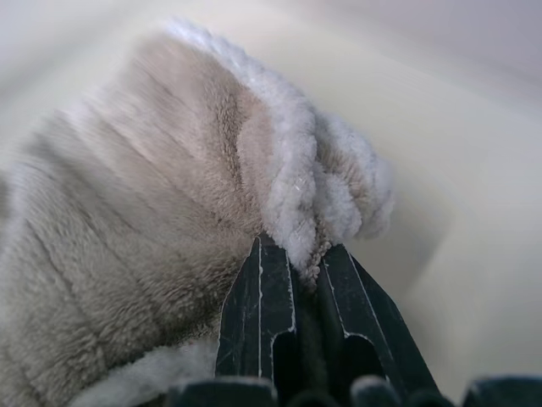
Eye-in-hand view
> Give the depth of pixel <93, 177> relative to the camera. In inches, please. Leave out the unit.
4.5
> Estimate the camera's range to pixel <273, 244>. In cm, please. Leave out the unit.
7.8
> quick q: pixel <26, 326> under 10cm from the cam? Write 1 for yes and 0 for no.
1
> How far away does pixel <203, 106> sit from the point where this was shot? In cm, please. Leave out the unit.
11.5
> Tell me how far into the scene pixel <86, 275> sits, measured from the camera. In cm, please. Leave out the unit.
8.4
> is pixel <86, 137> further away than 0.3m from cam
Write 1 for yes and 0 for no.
0
